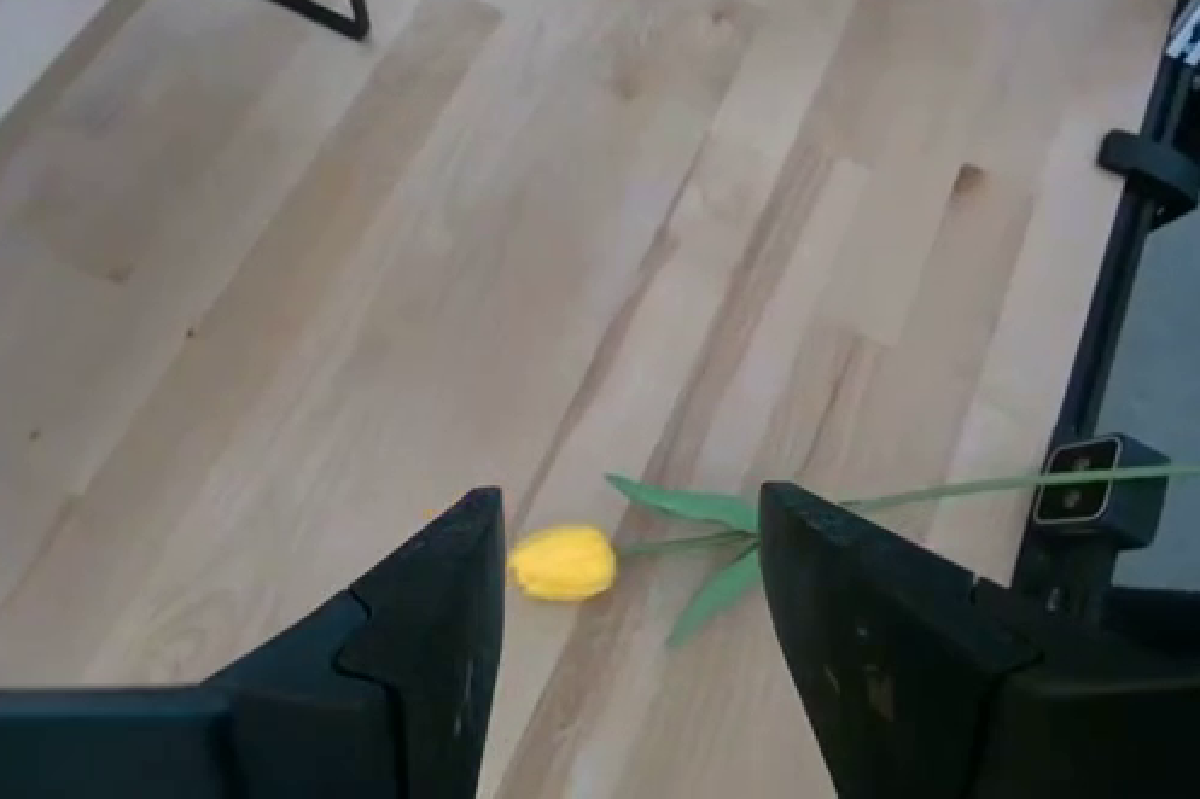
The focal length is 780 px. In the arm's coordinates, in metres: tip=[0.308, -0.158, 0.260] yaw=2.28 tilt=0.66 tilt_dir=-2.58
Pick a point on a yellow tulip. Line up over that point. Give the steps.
Yellow tulip: at (561, 566)
Spot straight below the gripper: (510, 584)
Offset right in the image ~ 0.021 m
Offset up in the image ~ 0.007 m
Image right, in the arm's axes = (cos(yaw), sin(yaw)) = (cos(2.28), sin(2.28)) = (-0.651, 0.759)
Image up, in the arm's axes = (-sin(yaw), cos(yaw)) = (-0.759, -0.651)
Move = offset right * image right + offset up * image up = 0.021 * (-0.651, 0.759) + 0.007 * (-0.759, -0.651) = (-0.019, 0.011) m
New position = tip + move = (0.308, -0.158) + (-0.019, 0.011) = (0.289, -0.147) m
Length of the move = sqrt((-0.019)**2 + 0.011**2) = 0.022 m
Lined up before moving (within 0.02 m)? 0.022 >= 0.02, so no
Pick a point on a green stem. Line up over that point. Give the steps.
Green stem: at (1082, 476)
Spot straight below the gripper: (510, 584)
Offset right in the image ~ 0.255 m
Offset up in the image ~ 0.046 m
Image right, in the arm's axes = (cos(yaw), sin(yaw)) = (cos(2.28), sin(2.28)) = (-0.651, 0.759)
Image up, in the arm's axes = (-sin(yaw), cos(yaw)) = (-0.759, -0.651)
Move = offset right * image right + offset up * image up = 0.255 * (-0.651, 0.759) + 0.046 * (-0.759, -0.651) = (-0.201, 0.164) m
New position = tip + move = (0.308, -0.158) + (-0.201, 0.164) = (0.107, 0.006) m
Length of the move = sqrt((-0.201)**2 + 0.164**2) = 0.259 m
Lined up before moving (within 0.02 m)? 0.259 >= 0.02, so no
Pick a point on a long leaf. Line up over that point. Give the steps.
Long leaf: at (727, 510)
Spot straight below the gripper: (510, 584)
Offset right in the image ~ 0.102 m
Offset up in the image ~ 0.035 m
Image right, in the arm's axes = (cos(yaw), sin(yaw)) = (cos(2.28), sin(2.28)) = (-0.651, 0.759)
Image up, in the arm's axes = (-sin(yaw), cos(yaw)) = (-0.759, -0.651)
Move = offset right * image right + offset up * image up = 0.102 * (-0.651, 0.759) + 0.035 * (-0.759, -0.651) = (-0.093, 0.055) m
New position = tip + move = (0.308, -0.158) + (-0.093, 0.055) = (0.215, -0.103) m
Length of the move = sqrt((-0.093)**2 + 0.055**2) = 0.108 m
Lined up before moving (within 0.02 m)? 0.108 >= 0.02, so no
